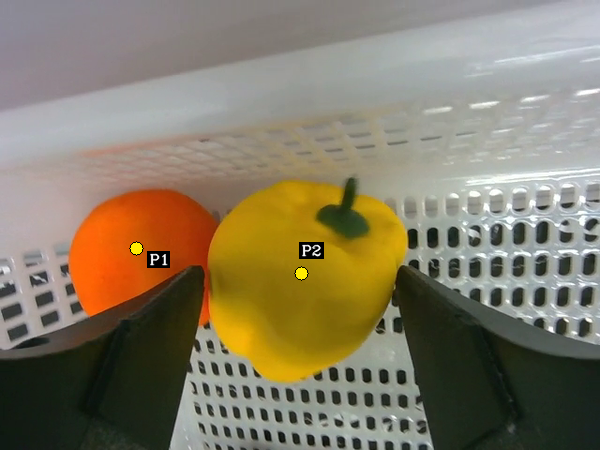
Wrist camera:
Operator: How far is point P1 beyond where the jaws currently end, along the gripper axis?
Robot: About 12mm
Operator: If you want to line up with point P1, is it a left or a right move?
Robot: Left
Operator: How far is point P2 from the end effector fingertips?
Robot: About 21mm
